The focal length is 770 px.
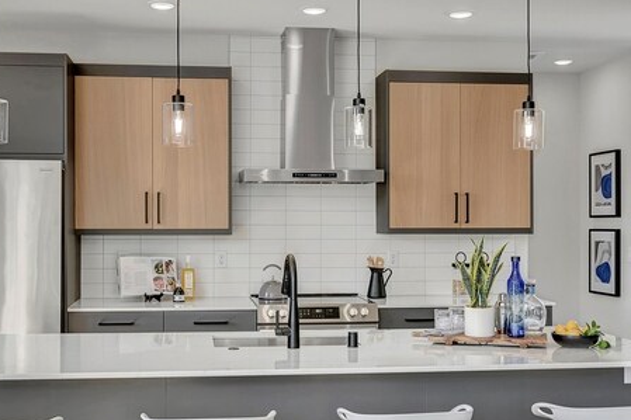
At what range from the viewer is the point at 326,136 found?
16.6 ft

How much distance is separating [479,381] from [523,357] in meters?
0.20

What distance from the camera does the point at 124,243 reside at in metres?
5.09

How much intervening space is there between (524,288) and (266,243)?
7.72ft

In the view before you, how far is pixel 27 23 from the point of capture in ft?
16.0

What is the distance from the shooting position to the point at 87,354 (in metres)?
2.85

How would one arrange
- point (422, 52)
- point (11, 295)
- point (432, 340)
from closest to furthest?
point (432, 340) < point (11, 295) < point (422, 52)

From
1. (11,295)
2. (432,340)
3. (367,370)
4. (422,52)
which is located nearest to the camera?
(367,370)

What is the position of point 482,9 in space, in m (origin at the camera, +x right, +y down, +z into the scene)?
(1.00, -1.20, 4.68)

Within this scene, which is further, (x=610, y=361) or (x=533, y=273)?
(x=533, y=273)

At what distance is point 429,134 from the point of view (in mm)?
5127

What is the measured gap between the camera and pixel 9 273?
4420mm

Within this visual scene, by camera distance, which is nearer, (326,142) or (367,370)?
(367,370)

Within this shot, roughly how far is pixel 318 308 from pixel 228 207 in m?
0.88

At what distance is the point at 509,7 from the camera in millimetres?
4659

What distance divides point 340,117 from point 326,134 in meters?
0.22

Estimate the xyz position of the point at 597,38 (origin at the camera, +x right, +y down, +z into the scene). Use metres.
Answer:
(1.92, -1.17, 5.36)

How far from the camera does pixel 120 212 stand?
482cm

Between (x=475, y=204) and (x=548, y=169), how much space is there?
5.15 feet

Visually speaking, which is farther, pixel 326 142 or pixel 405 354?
pixel 326 142

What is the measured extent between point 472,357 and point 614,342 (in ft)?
2.67

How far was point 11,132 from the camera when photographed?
4575 millimetres

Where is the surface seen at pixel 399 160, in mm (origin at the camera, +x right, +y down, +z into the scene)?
(552, -321, 5090)
